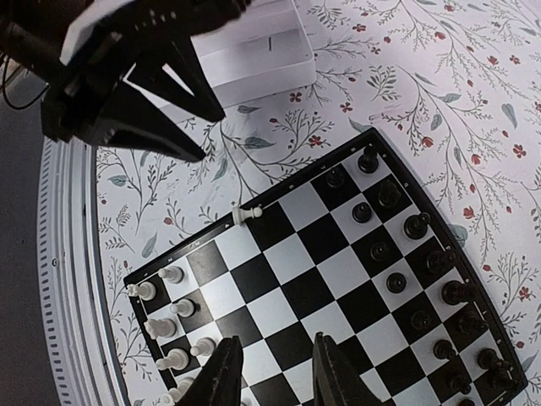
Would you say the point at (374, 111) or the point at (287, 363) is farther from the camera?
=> the point at (374, 111)
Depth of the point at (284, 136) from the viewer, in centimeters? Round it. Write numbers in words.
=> twenty-eight centimetres
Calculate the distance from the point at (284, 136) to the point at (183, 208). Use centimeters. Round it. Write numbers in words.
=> twelve centimetres
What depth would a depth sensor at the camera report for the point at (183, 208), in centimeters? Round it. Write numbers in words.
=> twenty-eight centimetres
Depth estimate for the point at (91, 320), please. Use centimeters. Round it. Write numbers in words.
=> twenty-seven centimetres
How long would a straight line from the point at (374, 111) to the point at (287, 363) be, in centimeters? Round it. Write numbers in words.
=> twenty-four centimetres
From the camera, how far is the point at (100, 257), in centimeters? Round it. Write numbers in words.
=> twenty-nine centimetres
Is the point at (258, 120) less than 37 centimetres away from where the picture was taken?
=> yes
